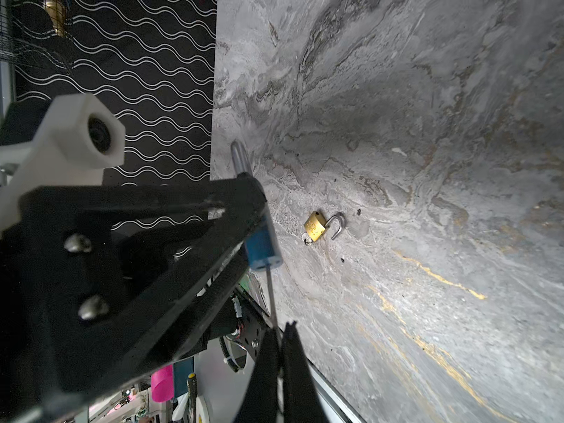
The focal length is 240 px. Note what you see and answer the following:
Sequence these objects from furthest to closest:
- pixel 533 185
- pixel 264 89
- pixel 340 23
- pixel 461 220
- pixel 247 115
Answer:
1. pixel 247 115
2. pixel 264 89
3. pixel 340 23
4. pixel 461 220
5. pixel 533 185

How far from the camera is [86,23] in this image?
0.494 m

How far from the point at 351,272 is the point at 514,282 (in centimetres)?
12.3

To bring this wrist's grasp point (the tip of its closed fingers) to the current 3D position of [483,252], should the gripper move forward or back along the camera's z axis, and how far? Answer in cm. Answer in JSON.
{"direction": "forward", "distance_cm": 5.9}

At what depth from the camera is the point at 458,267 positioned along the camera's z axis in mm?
167

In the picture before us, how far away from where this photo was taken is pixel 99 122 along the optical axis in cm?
13.3

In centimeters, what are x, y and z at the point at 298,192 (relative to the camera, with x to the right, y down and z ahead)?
(2.1, -2.4, 31.5)

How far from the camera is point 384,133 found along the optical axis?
21.0cm

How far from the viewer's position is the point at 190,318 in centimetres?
10.6

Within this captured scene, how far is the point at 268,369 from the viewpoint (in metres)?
0.072

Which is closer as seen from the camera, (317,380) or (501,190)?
(501,190)

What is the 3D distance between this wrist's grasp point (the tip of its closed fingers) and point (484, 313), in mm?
146

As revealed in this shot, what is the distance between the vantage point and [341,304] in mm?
256

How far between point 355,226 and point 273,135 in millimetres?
197

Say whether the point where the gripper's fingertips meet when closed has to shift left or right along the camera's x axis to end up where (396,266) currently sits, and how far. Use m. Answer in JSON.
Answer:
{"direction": "right", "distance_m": 0.100}

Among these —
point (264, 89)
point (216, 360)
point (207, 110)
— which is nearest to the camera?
point (264, 89)

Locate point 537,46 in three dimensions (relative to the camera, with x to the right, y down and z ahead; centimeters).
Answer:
(14.4, -8.7, 13.2)

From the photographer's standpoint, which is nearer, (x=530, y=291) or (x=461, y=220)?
(x=530, y=291)

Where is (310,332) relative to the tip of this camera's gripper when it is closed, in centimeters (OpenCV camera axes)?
(3.6, 9.3, 20.4)

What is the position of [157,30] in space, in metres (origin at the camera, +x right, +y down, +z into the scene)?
(-0.304, -0.417, 0.567)

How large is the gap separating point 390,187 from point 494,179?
70 mm

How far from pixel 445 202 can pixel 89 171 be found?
0.232 meters

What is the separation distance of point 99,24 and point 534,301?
0.787 m

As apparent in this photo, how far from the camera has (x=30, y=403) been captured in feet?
0.204

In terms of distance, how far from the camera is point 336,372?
26.3cm

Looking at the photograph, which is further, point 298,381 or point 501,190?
point 501,190

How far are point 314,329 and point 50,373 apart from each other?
0.883 feet
